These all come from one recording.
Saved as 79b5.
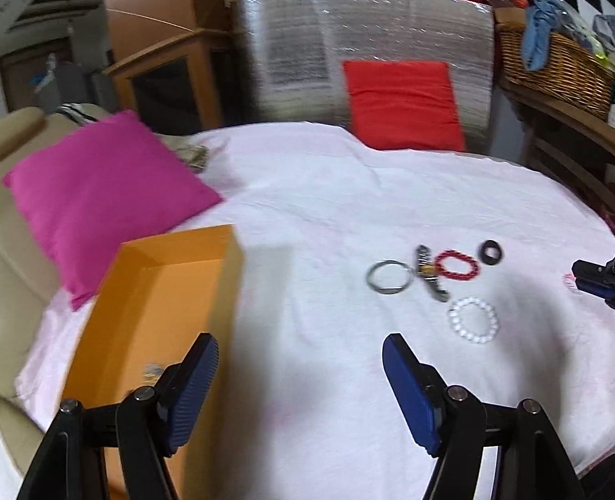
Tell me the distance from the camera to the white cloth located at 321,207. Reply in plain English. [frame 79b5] 52.2 cm.
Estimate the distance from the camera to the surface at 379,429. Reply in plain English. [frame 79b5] The camera is 22.1 cm from the surface at 379,429.
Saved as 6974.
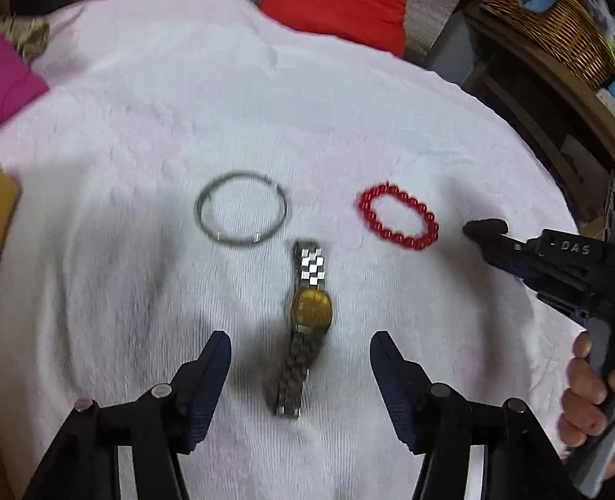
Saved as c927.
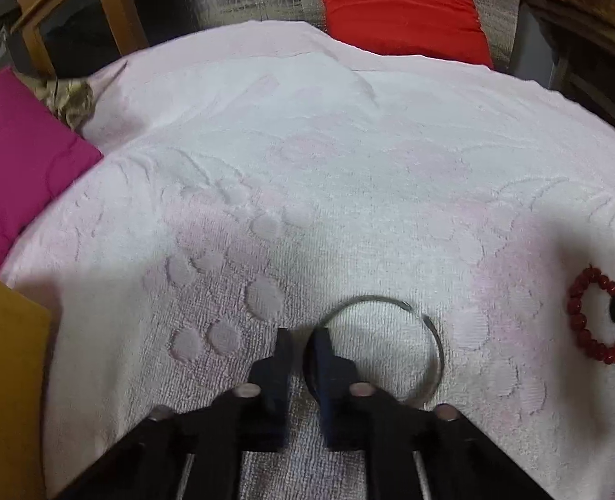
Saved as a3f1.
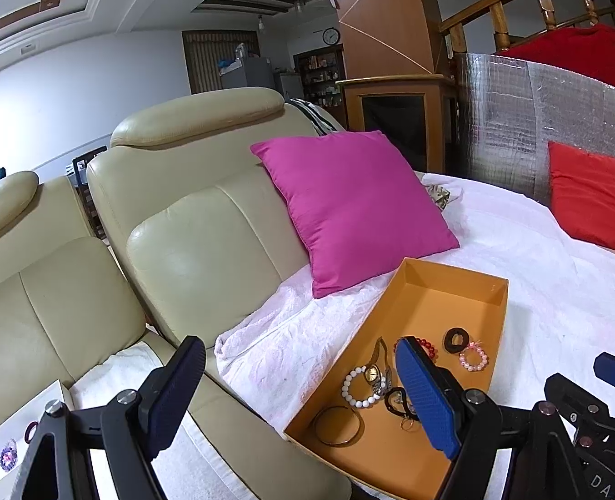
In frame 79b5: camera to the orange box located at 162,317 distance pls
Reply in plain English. Its depth is about 34.6 cm.
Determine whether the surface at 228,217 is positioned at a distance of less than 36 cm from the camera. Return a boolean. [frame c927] True
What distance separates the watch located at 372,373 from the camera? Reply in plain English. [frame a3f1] Roughly 36.9 cm.
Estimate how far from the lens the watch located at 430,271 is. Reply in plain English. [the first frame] About 36.1 cm.
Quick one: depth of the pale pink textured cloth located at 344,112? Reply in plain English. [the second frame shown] I'd estimate 26.4 cm.
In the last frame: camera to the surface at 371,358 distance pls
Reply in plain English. Depth: 40.2 cm.
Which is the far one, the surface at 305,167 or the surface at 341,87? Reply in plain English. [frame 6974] I'd go with the surface at 341,87.
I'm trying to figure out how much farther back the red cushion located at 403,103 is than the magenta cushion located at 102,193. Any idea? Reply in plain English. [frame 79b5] 42.0 cm.
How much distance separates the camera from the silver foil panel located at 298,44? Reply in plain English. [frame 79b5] It's roughly 87.2 cm from the lens.
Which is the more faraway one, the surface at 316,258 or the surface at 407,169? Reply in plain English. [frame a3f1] The surface at 407,169, it's more distant.
